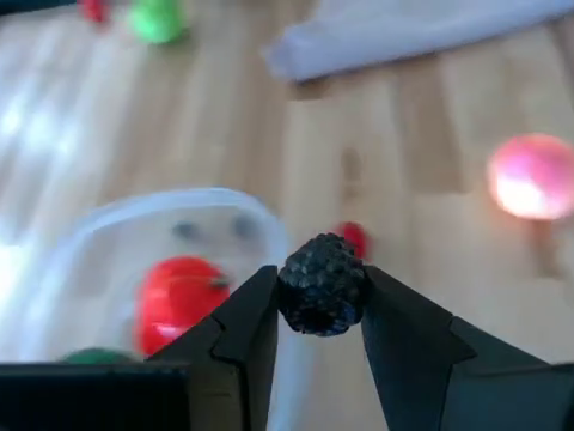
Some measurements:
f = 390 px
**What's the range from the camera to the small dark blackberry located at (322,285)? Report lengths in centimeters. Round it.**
9

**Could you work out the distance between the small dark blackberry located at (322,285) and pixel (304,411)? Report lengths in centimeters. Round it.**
16

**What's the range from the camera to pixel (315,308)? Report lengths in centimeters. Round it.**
10

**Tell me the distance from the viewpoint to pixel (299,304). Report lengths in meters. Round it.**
0.10

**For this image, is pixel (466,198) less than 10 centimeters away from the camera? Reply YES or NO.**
NO

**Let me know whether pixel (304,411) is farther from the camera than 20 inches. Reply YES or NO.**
NO

